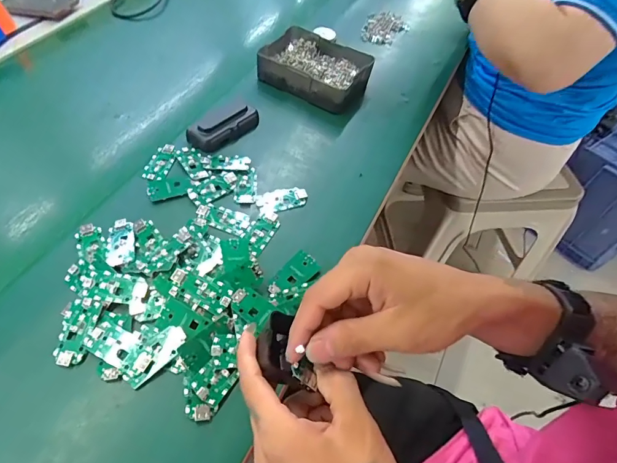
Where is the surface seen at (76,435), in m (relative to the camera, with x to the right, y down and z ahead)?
(-0.200, 0.176, 0.315)

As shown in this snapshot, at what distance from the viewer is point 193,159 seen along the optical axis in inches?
19.89

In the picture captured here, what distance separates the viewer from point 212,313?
0.381 metres

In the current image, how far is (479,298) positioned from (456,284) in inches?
0.64

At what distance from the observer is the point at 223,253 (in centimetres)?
42.4

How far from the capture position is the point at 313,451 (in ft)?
0.711

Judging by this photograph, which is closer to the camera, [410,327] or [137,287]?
[410,327]

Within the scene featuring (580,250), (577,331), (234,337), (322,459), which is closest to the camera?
(322,459)

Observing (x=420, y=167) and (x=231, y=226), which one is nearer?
(x=231, y=226)

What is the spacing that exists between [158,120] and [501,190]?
67.3 centimetres

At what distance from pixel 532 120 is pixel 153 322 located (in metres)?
0.694

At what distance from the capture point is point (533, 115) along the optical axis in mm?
704

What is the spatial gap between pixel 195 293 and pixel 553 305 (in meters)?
0.302

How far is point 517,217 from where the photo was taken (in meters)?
0.914

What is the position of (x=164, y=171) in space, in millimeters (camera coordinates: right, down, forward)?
(-190, -79, 492)

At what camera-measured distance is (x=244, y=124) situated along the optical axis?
548 millimetres

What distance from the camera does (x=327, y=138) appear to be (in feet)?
1.886

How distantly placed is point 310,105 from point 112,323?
0.427 metres

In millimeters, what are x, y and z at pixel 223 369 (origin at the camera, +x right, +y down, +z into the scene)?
(-80, 128, 353)

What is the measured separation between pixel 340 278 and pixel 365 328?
3.4 cm

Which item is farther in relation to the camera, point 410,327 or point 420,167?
point 420,167

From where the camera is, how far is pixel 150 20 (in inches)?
31.97

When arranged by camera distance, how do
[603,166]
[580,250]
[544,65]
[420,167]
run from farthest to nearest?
[580,250] → [603,166] → [420,167] → [544,65]
